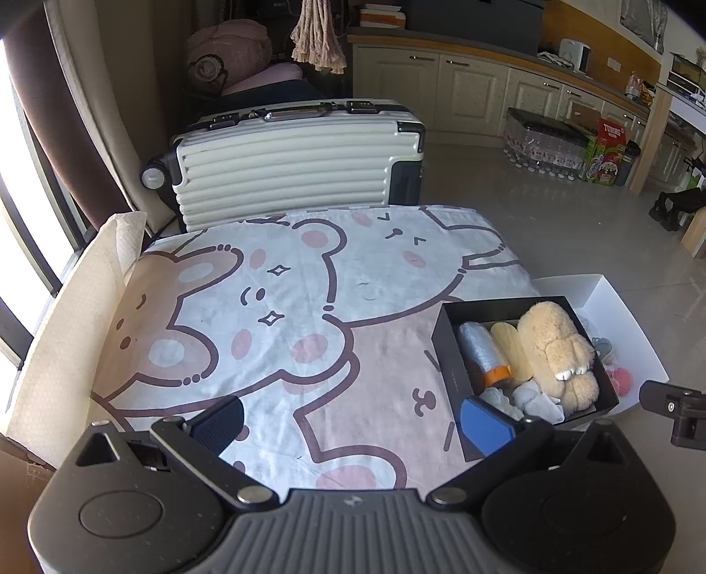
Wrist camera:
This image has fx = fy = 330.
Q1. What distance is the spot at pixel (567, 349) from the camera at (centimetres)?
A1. About 32.5 centimetres from the camera.

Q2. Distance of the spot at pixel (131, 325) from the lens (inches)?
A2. 16.1 inches, roughly.

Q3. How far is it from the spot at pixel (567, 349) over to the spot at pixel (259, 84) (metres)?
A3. They're about 0.892 metres apart.

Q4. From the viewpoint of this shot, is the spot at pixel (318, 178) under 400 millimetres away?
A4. no

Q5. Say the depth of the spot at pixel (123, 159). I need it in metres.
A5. 0.416 metres or so.

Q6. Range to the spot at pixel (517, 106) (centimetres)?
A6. That's 148.7 centimetres.

